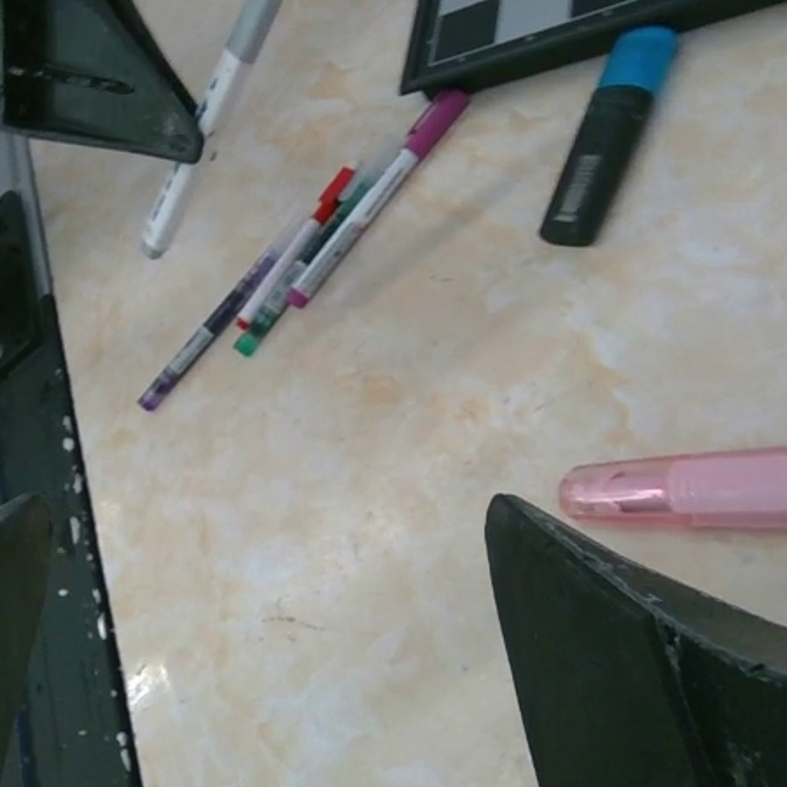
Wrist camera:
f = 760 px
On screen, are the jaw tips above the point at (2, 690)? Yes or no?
Yes.
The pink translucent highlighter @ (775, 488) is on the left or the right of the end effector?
With the gripper as reference, the pink translucent highlighter @ (775, 488) sits to the right.
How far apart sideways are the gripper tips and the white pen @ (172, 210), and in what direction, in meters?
With respect to the gripper tips, the lateral displacement of the white pen @ (172, 210) is 0.044 m to the left.
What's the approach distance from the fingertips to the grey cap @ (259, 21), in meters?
To be level with the grey cap @ (259, 21), the gripper must still advance 0.206 m.
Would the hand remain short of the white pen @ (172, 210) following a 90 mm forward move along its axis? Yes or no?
Yes
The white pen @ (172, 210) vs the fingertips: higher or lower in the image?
The white pen @ (172, 210) is higher in the image.
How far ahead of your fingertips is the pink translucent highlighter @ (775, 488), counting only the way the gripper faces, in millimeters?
In the pointing direction, the distance still to close between the jaws and the pink translucent highlighter @ (775, 488) is 51 mm.
